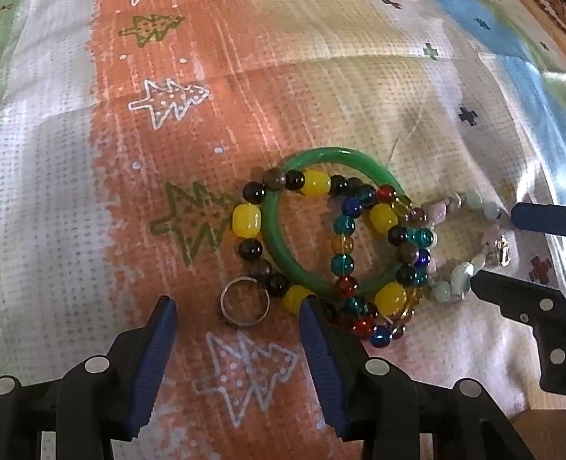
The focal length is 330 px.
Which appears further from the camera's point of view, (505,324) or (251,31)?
(251,31)

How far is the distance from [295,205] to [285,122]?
4.6 centimetres

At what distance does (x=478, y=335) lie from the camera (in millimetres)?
143

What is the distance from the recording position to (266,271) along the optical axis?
13.3 cm

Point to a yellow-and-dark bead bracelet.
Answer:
[249,220]

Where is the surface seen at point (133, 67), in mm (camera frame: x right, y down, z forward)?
(-83, -95, 157)

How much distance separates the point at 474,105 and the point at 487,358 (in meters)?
0.167

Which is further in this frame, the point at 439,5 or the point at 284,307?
the point at 439,5

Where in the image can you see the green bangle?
[334, 222]

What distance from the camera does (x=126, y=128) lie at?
14.3 cm

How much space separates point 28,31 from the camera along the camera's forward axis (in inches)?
6.07

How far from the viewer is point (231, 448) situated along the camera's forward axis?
0.105m

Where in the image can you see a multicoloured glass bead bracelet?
(370, 310)

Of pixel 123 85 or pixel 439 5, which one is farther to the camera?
pixel 439 5

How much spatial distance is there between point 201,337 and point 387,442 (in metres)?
0.086

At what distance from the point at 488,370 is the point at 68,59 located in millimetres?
302

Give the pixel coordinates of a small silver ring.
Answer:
(241,302)

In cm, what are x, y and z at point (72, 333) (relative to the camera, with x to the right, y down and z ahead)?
(-8.2, 4.2, 10.6)

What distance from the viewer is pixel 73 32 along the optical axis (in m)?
0.159

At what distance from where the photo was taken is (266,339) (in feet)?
0.411

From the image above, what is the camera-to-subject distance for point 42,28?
0.157m

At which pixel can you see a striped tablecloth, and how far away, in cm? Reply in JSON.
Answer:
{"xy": [19, 192], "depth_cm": 11.9}
